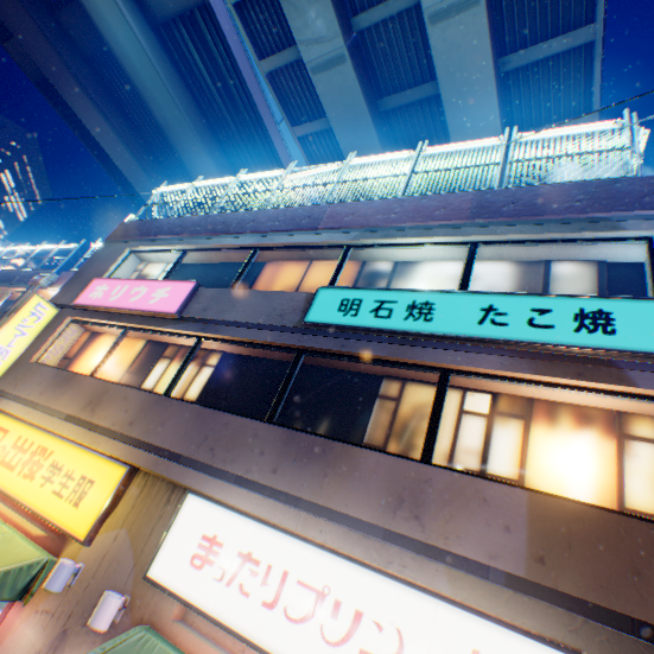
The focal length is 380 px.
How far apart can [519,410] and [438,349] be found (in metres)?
1.48

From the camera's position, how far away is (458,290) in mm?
7090

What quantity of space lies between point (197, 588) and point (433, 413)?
424 centimetres

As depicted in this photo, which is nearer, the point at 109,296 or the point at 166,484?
the point at 166,484

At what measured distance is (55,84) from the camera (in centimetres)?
2468

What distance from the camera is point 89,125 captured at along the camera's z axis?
26.6 meters

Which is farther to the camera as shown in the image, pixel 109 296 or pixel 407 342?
pixel 109 296

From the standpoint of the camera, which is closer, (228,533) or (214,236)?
(228,533)

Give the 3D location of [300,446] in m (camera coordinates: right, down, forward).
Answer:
(-0.43, 1.91, 6.04)

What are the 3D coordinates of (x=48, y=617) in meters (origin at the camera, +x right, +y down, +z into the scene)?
(-4.51, 4.69, 5.94)

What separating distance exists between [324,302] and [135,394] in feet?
14.9

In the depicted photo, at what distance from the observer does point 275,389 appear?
25.4ft

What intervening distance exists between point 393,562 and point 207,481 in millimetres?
3203

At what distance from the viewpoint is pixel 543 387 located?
5586 mm

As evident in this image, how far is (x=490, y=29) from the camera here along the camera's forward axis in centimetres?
1473

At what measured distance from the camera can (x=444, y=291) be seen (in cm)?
691

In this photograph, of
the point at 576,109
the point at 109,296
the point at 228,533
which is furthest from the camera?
the point at 576,109

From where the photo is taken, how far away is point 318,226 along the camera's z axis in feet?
31.6

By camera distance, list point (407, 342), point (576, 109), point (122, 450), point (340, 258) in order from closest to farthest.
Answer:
1. point (407, 342)
2. point (122, 450)
3. point (340, 258)
4. point (576, 109)

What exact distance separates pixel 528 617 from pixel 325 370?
4.70 meters

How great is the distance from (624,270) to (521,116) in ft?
46.8

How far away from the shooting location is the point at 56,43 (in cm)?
2249

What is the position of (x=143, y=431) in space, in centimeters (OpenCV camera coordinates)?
(-364, 206, 735)
